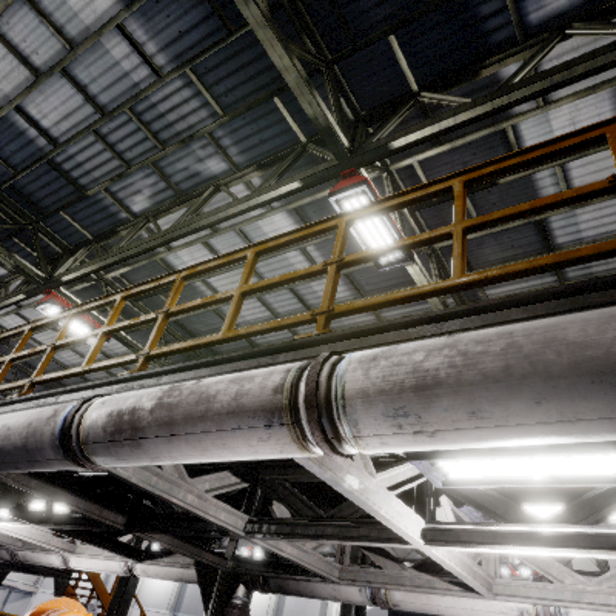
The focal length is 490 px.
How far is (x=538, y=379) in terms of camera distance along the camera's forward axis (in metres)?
1.78

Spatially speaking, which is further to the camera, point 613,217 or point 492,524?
point 613,217

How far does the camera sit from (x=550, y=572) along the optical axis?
5.21 metres

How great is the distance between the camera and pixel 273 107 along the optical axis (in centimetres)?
764

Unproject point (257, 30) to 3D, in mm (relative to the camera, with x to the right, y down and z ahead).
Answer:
(-555, -3134, 5609)

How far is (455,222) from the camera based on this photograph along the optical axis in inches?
133

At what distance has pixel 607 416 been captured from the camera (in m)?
1.68

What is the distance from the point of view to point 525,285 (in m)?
9.58

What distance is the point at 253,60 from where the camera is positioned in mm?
7126

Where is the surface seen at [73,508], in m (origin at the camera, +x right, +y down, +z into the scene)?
(-2.72, 2.34, 5.77)

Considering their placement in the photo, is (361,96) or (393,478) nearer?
(393,478)

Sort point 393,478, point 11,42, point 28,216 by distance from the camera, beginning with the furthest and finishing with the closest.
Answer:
point 28,216, point 11,42, point 393,478

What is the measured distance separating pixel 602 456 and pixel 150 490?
359cm

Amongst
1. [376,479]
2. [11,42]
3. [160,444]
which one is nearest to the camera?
[160,444]

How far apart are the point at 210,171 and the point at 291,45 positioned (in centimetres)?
333

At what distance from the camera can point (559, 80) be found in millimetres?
5371

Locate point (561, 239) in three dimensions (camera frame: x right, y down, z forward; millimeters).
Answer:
(4440, -1193, 8519)

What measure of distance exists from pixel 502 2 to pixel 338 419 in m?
6.00

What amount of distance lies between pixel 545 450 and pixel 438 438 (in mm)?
1695

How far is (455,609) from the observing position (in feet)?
18.6

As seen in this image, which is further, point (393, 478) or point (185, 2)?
point (185, 2)

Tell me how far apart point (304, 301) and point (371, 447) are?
9.11 metres

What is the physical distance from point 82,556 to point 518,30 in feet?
36.8
